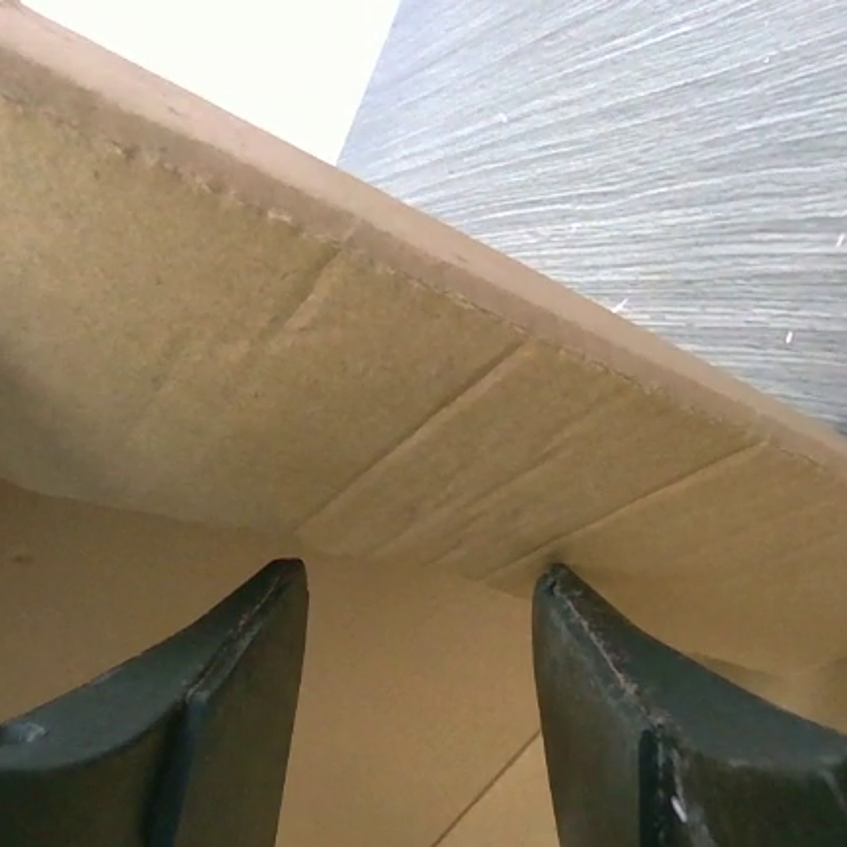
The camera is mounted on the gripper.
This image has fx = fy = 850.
Prompt: What about the cardboard at pixel (x=200, y=370), within 8 centimetres of the jaw tips? Return a boolean.
Response: True

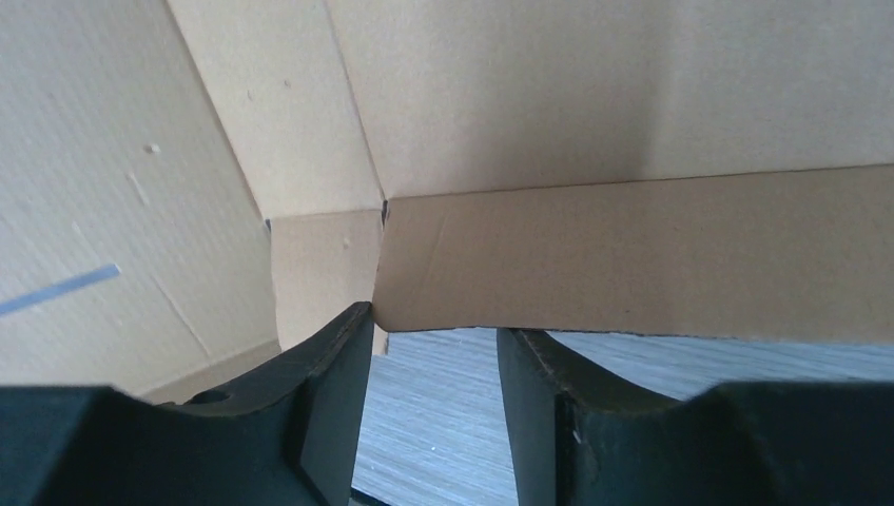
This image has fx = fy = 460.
Prompt: What about the box at pixel (x=622, y=157), within 10 centimetres of the jaw tips? Return a boolean.
Response: True

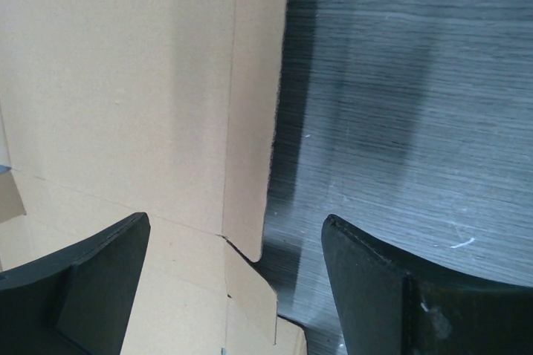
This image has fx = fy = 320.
Prompt: What about the cardboard at pixel (x=137, y=80), within 7.1 centimetres of the jaw tips? Return a boolean.
Response: False

